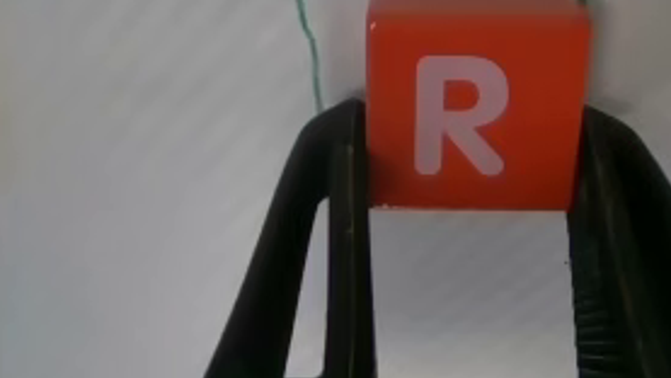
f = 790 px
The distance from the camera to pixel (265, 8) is 11.6 cm.
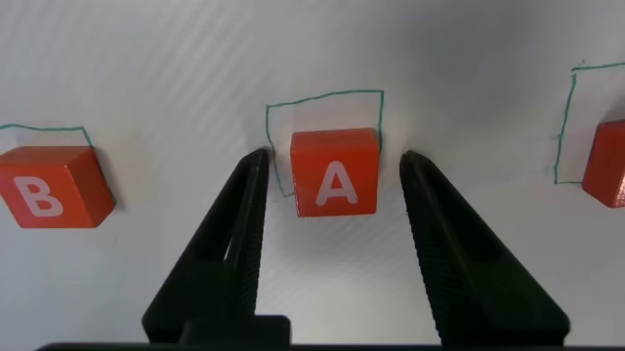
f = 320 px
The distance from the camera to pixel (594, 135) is 11.7 cm.
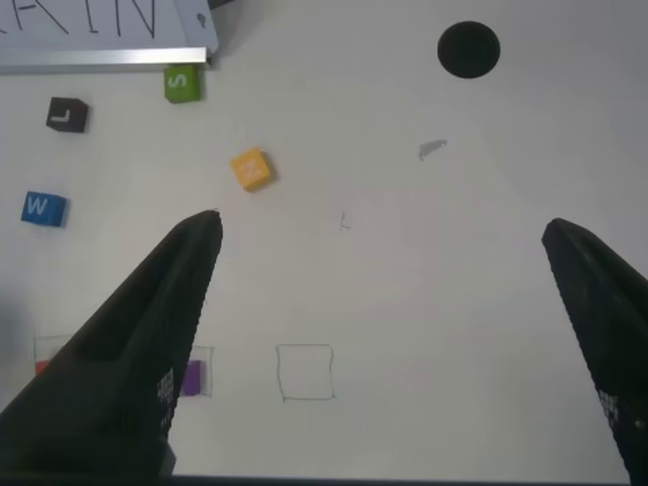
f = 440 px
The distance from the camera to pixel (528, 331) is 36.9 cm.
